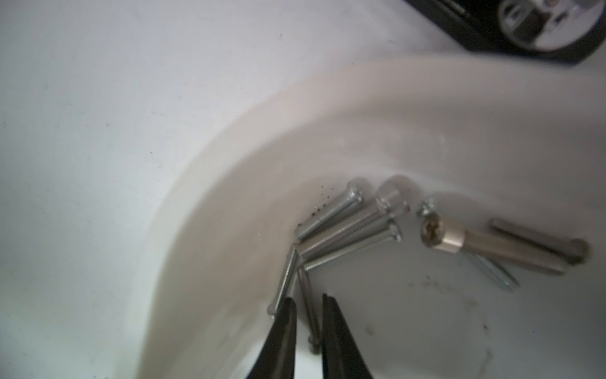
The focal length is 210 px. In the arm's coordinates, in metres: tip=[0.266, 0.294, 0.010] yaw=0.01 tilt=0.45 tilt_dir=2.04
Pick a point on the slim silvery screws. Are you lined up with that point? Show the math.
Slim silvery screws: at (344, 228)
Going straight down, the gripper lands at: (304, 309)
Gap right in the picture ~ 0.017 m
Gap up in the picture ~ 0.036 m
Picture right, in the arm's axes = (cos(yaw), sin(yaw)) = (cos(0.01), sin(0.01)) = (1.000, 0.010)
Picture up, in the arm's axes = (-sin(yaw), cos(yaw)) = (-0.010, 1.000)
Move = gap right * picture right + gap up * picture up = 0.017 * (1.000, 0.010) + 0.036 * (-0.010, 1.000) = (0.017, 0.036) m
Target = tip + move = (0.266, 0.294) + (0.017, 0.036) = (0.283, 0.330) m
Distance to move = sqrt(0.017**2 + 0.036**2) = 0.040 m
Lined up (within 0.02 m)? 0.040 >= 0.02, so no
